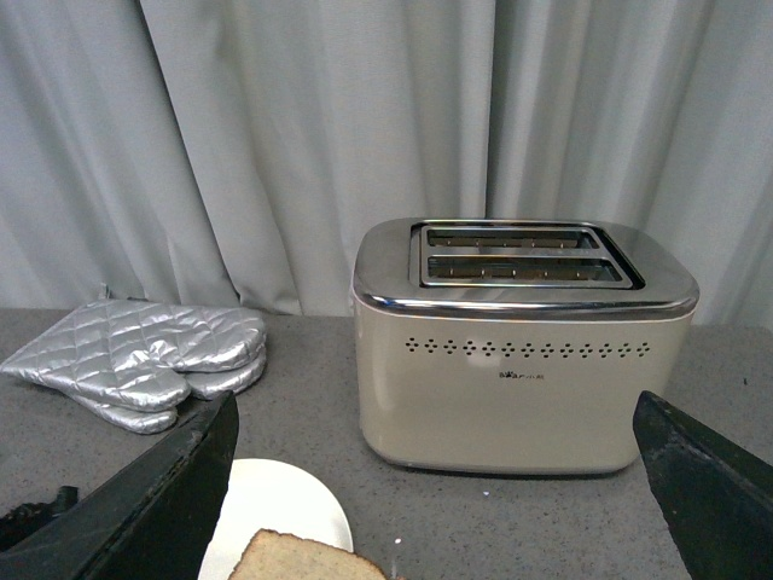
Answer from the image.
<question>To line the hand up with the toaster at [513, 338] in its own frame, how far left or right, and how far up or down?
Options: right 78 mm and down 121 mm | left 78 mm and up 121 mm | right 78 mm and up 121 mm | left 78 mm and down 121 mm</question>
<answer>right 78 mm and down 121 mm</answer>
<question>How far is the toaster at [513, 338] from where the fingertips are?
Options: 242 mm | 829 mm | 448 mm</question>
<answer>242 mm</answer>
